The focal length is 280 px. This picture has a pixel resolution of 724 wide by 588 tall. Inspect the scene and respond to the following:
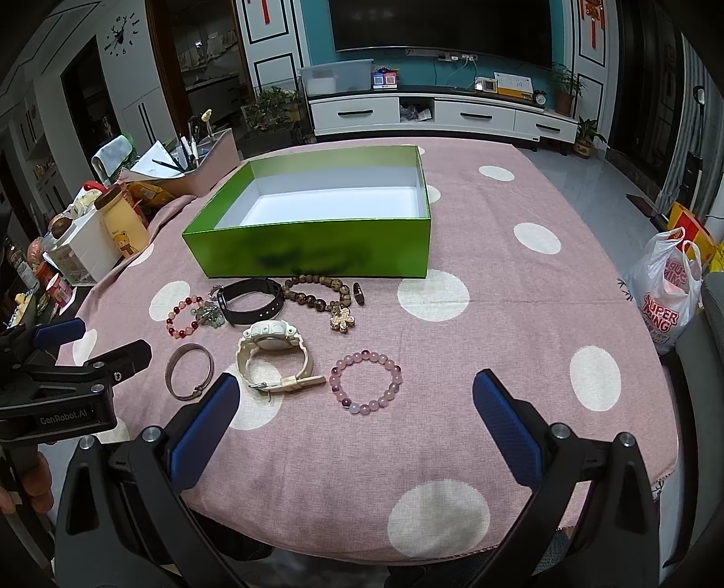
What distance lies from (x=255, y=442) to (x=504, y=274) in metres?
0.295

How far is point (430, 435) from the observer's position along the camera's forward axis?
183 millimetres

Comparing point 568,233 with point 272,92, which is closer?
point 568,233

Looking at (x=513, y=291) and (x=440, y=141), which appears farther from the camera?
(x=440, y=141)

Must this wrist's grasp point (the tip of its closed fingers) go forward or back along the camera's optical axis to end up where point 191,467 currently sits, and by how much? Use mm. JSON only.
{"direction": "back", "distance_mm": 67}

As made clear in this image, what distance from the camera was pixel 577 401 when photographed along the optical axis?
6.80 inches

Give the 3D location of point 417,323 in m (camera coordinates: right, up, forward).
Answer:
(0.054, -0.027, 0.251)

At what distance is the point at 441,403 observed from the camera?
0.651ft

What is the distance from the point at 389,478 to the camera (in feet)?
0.540

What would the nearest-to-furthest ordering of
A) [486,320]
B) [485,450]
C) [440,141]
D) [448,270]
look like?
[485,450], [486,320], [448,270], [440,141]

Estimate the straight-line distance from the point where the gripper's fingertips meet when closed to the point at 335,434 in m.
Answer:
0.096

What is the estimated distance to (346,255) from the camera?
0.897ft

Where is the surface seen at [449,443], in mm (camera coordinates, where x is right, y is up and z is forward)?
(67, -110, 176)

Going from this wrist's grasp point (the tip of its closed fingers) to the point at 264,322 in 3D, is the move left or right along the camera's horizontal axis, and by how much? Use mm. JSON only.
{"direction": "left", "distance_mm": 78}

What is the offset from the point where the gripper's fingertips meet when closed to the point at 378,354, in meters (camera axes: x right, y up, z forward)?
(0.015, -0.015, 0.102)

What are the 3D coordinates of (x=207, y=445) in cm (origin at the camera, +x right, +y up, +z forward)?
(-5.2, -5.3, 7.5)

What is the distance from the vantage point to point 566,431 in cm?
5.9

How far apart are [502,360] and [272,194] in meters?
0.429

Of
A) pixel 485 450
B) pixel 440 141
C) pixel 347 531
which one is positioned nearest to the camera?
pixel 347 531

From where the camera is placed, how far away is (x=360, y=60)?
51.49 inches

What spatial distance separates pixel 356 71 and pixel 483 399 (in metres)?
1.959

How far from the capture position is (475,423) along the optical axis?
18.3 centimetres

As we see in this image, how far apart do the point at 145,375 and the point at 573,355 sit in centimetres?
44.7

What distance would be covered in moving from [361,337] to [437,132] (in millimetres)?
1932

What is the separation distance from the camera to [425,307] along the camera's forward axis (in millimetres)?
262

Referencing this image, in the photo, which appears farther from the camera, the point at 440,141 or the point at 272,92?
the point at 272,92

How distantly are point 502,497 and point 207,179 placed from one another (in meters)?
0.696
